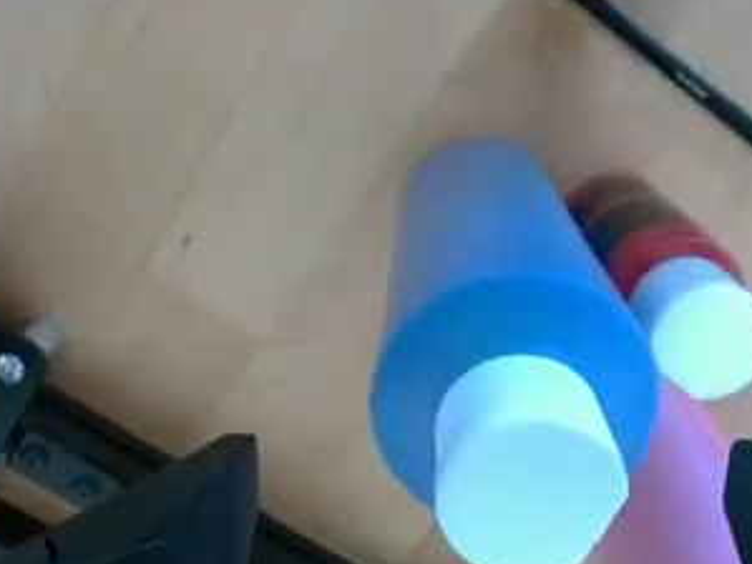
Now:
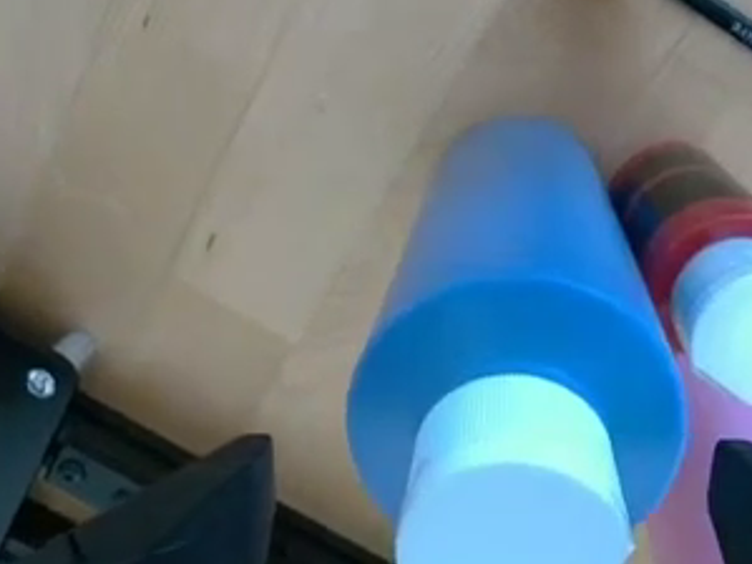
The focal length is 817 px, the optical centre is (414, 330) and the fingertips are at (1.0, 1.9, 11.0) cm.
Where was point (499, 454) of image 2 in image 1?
[528, 415]
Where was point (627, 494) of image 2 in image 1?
[623, 454]
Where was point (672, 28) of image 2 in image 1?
[624, 72]
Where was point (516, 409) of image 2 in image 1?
[536, 381]
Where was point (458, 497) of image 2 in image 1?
[491, 450]
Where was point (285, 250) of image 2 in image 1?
[259, 251]
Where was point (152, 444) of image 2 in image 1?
[113, 434]
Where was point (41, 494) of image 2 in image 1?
out of view
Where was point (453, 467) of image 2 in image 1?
[488, 424]
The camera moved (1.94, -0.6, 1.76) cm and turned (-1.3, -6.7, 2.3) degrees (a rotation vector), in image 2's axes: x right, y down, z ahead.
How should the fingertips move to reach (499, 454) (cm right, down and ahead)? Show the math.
Match in image 1: (528, 415)
Lens distortion: small
Corrected for the turn = (528, 415) rotated by (1.3, 6.7, -2.3) degrees = (630, 391)
Shift in x = 630 - 499 = 131 px
Pixels from centre = 630 - 414 = 216 px
Depth = (focal length * move right - pixels from centre * move ahead) / shift = (817 * 1.94 - 216 * 1.76) / 131 = (1584.98 - 380.16) / 131 = 1204.82 / 131 = 9.2 cm
Right of the camera = (x - centre x) * depth / focal length = (499 - 414) * 9.2 / 817 = 1.0 cm
Down from the camera = (y - centre y) * depth / focal length = (454 - 330) * 9.2 / 817 = 1.4 cm
From the fingertips = (right, down, depth) - fingertips = (1.0, 1.4, 9.2) - (1.0, 1.9, 11.0) = (0.0, -0.5, -1.8) cm
Between the fingers? maybe
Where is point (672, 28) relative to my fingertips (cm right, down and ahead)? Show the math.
Match in image 1: (624, 72)
Lens distortion: small
Corrected for the turn = (624, 72) rotated by (1.3, 6.7, -2.3) degrees = (720, 31)
Shift in x = 720 - 672 = 48 px
Pixels from centre = 720 - 414 = 306 px
Depth = (focal length * move right - pixels from centre * move ahead) / shift = (817 * 1.94 - 306 * 1.76) / 48 = (1584.98 - 538.56) / 48 = 1046.42 / 48 = 21.8 cm
Right of the camera = (x - centre x) * depth / focal length = (672 - 414) * 21.8 / 817 = 6.9 cm
Down from the camera = (y - centre y) * depth / focal length = (28 - 330) * 21.8 / 817 = -8.1 cm
From the fingertips = (right, down, depth) - fingertips = (6.9, -8.1, 21.8) - (1.0, 1.9, 11.0) = (5.9, -10.0, 10.8) cm
Between the fingers? no
